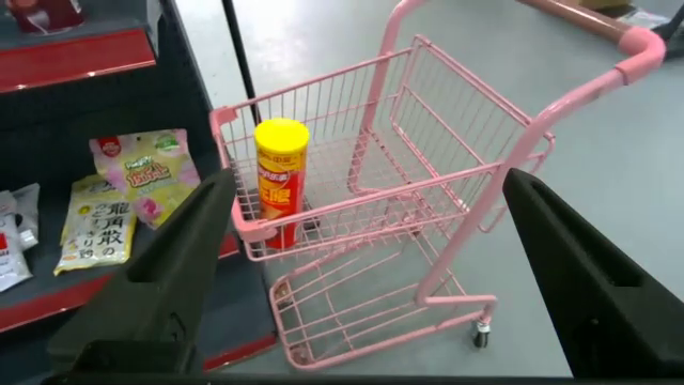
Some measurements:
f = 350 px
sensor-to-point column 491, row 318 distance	104cm
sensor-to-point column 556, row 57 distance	246cm
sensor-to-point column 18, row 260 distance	66cm
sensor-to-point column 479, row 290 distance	117cm
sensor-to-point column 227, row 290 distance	107cm
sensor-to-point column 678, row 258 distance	134cm
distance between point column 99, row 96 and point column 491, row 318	115cm
